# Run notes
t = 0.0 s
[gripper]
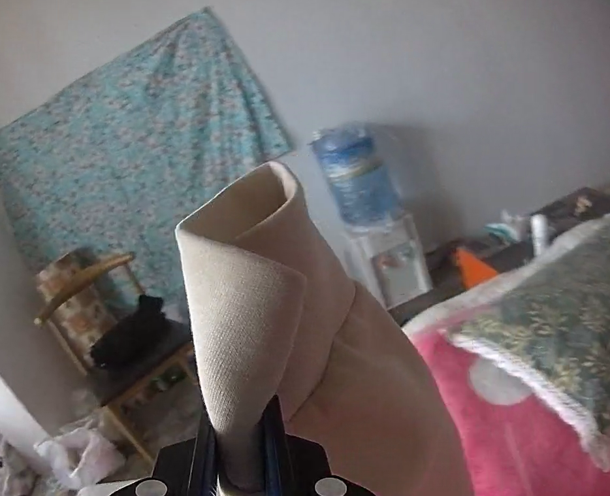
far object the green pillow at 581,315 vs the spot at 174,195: the spot at 174,195
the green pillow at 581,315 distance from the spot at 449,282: 1.31 m
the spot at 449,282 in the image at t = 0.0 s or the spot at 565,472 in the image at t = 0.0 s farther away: the spot at 449,282 in the image at t = 0.0 s
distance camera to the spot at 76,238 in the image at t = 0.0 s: 1.66 m
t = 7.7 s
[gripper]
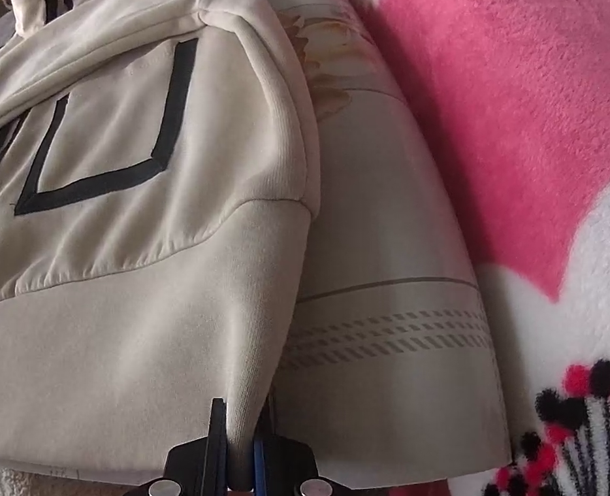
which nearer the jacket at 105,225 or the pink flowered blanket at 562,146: the pink flowered blanket
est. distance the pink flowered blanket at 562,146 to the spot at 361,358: 0.12 m
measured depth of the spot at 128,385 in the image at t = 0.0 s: 1.08 m
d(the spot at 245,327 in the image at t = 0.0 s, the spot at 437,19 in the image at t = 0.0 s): 1.96 m
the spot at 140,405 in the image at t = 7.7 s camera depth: 0.13 m
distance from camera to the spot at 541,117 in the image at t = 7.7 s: 0.14 m
